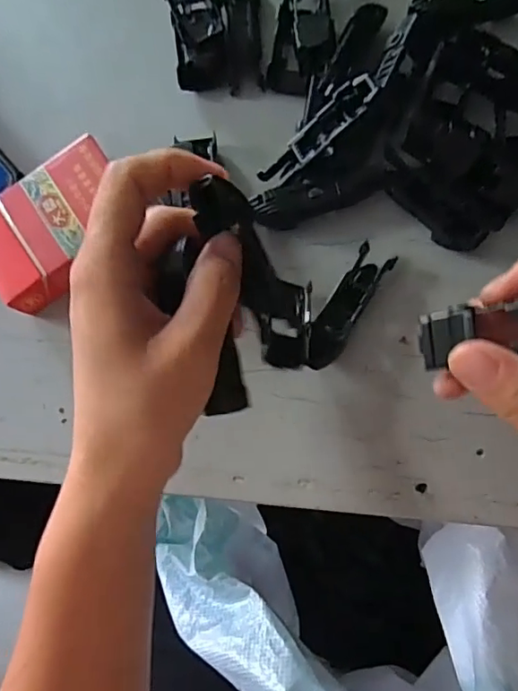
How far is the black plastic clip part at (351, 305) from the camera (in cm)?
28.1
